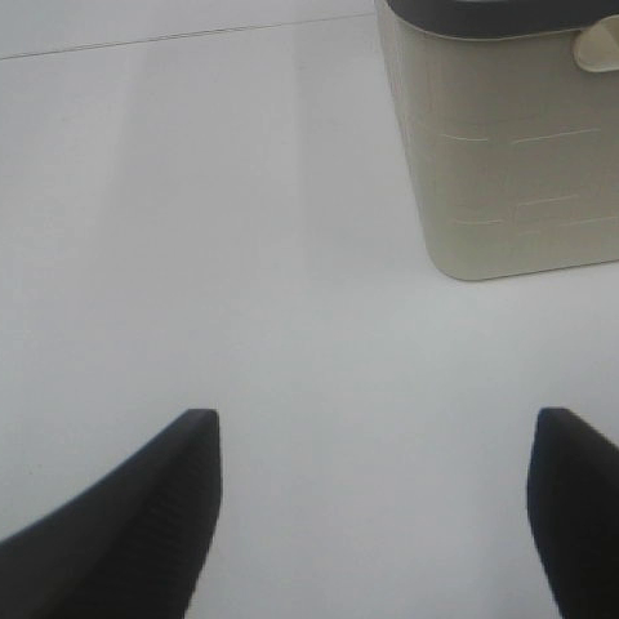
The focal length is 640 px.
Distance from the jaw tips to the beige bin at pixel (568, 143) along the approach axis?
24.0 centimeters

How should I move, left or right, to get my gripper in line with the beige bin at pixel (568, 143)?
Right

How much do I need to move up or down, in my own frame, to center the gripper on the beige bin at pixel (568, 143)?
Up 2.1 centimeters

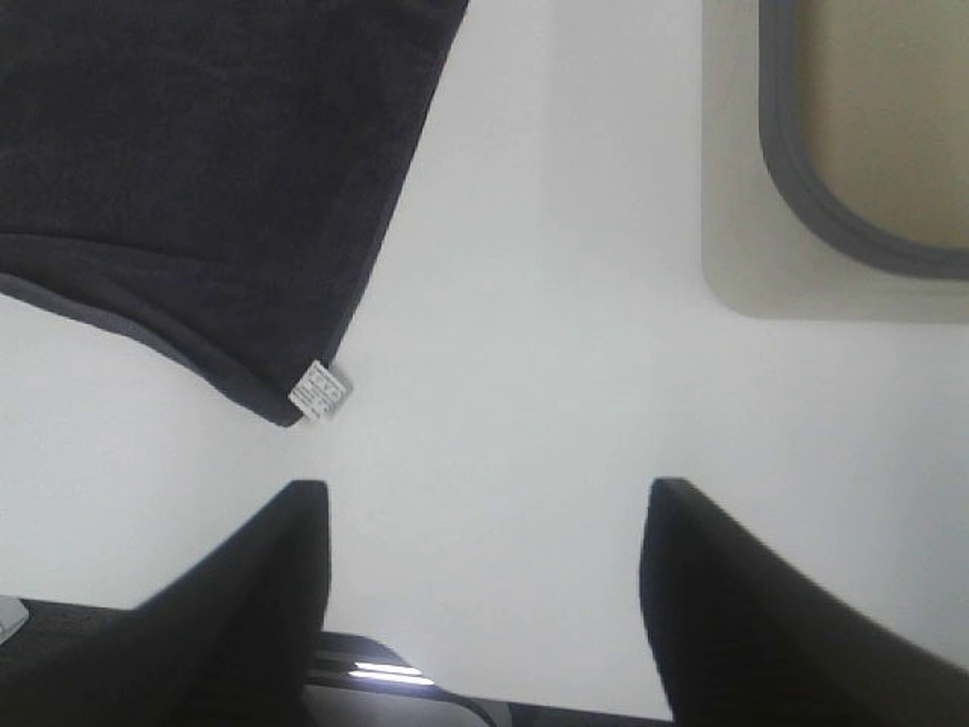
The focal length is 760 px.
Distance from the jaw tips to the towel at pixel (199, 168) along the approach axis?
35.8 centimeters

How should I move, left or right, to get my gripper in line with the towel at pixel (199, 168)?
Left

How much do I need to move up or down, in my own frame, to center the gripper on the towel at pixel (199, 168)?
Up 0.5 centimeters

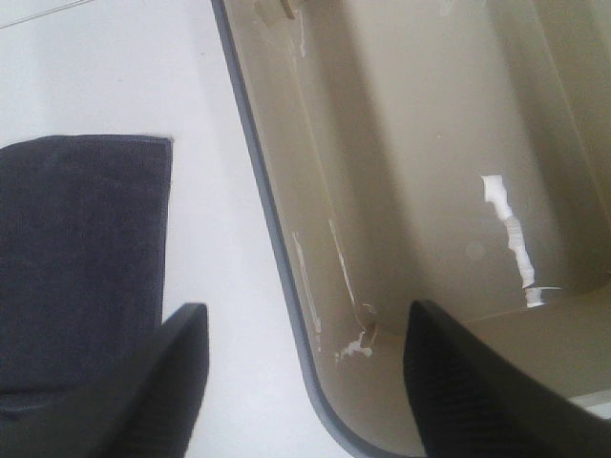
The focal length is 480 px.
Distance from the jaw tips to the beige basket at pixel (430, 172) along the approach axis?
27.7 centimeters

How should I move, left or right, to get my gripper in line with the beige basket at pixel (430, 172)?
Right

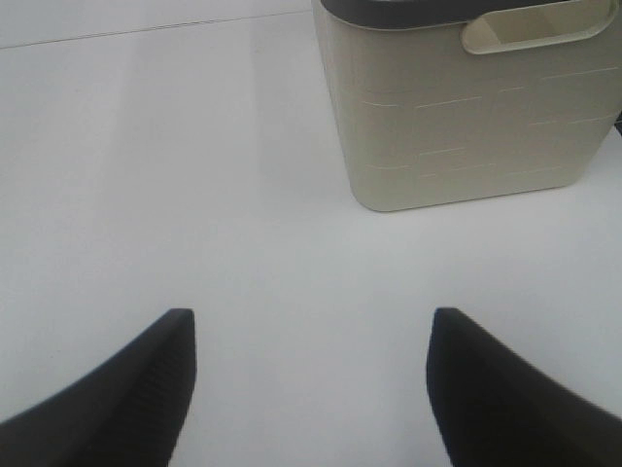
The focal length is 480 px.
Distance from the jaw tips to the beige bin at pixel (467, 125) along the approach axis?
25.3 centimeters

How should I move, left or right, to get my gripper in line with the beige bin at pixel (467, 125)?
Right

